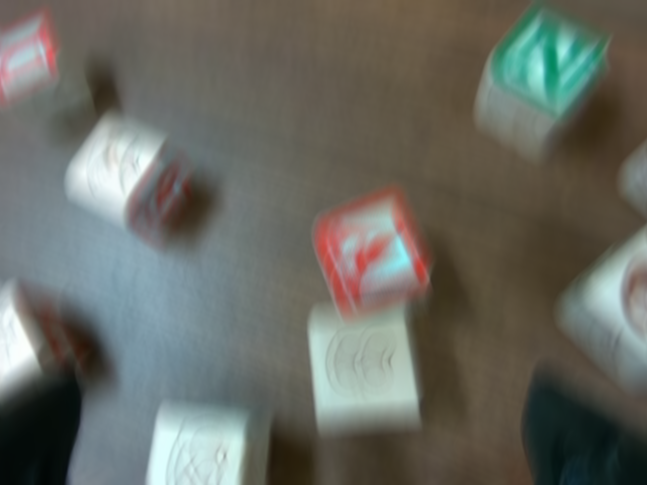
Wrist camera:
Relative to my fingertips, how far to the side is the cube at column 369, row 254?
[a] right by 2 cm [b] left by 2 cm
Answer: [a]
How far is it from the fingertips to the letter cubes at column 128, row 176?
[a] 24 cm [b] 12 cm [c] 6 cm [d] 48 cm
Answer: [b]
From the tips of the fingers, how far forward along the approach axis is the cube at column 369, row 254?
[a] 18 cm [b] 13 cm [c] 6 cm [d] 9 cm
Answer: [c]
